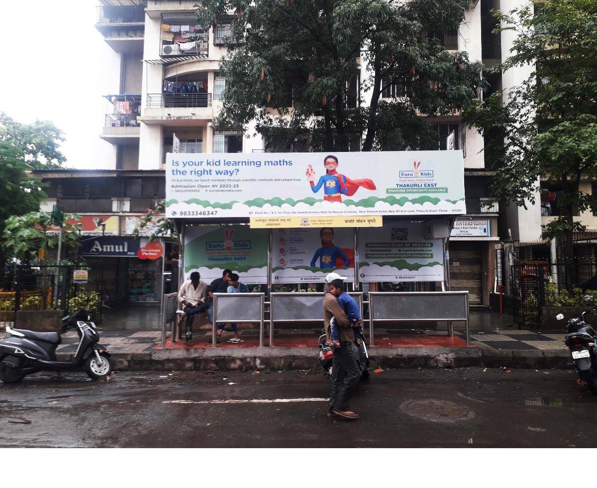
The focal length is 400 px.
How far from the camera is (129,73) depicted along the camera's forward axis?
75.2 ft

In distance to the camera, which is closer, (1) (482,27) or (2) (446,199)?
(2) (446,199)

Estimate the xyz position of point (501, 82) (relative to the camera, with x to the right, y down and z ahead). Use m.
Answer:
(10.35, -8.24, 20.53)

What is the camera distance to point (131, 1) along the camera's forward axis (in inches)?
869

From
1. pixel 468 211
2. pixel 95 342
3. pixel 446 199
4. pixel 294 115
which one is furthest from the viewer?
pixel 468 211

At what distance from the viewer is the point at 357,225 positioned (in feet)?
28.1

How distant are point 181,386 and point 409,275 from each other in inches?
228

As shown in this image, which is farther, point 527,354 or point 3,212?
point 3,212

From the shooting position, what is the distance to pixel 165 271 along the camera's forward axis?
19484 mm

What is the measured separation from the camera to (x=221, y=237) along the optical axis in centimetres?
993

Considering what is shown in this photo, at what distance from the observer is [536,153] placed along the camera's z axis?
426 inches

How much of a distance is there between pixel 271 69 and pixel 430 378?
28.9 ft

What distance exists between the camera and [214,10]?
36.0 ft

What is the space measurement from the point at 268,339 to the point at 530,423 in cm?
573

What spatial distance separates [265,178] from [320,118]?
7.65m

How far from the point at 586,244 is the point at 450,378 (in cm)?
1616

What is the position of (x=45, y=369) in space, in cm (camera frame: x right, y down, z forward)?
(-435, 216, 691)

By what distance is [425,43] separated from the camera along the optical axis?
11922 millimetres

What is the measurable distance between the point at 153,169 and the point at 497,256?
16535 mm

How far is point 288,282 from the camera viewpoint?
9.84 m

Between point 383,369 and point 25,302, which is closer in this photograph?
point 383,369

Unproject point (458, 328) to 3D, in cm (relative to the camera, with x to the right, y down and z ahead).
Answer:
(460, 243, 1157)

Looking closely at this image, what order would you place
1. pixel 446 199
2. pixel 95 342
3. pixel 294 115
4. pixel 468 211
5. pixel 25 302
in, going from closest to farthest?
pixel 95 342 < pixel 446 199 < pixel 25 302 < pixel 294 115 < pixel 468 211
